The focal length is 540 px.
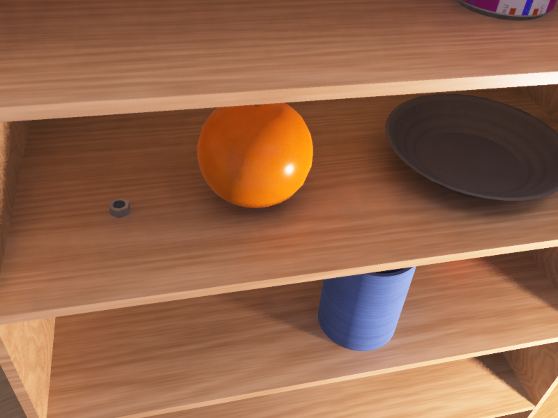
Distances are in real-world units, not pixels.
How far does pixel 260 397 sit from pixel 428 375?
191mm

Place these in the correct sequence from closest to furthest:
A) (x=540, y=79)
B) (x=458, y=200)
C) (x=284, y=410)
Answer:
(x=540, y=79) → (x=458, y=200) → (x=284, y=410)

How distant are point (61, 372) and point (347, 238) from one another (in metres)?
0.26

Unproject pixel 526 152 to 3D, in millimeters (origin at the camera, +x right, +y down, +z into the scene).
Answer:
(208, -48, 455)

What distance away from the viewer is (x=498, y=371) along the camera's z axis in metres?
0.62

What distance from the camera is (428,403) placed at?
0.58 meters

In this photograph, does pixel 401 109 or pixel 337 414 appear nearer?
pixel 401 109

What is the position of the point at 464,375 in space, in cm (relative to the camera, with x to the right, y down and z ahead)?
(20.9, 18.8, 61.1)

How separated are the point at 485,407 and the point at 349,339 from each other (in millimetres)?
228

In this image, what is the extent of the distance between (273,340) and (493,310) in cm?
21.2

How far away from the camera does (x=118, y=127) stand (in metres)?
0.46

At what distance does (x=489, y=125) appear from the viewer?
0.48m

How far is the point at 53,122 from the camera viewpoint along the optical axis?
0.46m

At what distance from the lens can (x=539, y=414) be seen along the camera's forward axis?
736mm

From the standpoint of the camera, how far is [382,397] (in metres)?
0.58

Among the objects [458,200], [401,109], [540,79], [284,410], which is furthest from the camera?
[284,410]

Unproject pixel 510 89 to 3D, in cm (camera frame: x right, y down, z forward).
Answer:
(23.7, -12.2, 55.5)

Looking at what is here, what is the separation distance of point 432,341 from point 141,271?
0.27 metres

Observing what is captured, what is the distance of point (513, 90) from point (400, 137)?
0.604 ft

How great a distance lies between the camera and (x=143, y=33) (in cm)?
29.2

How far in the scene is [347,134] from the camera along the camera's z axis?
474 millimetres

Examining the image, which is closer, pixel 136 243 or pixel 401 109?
pixel 136 243
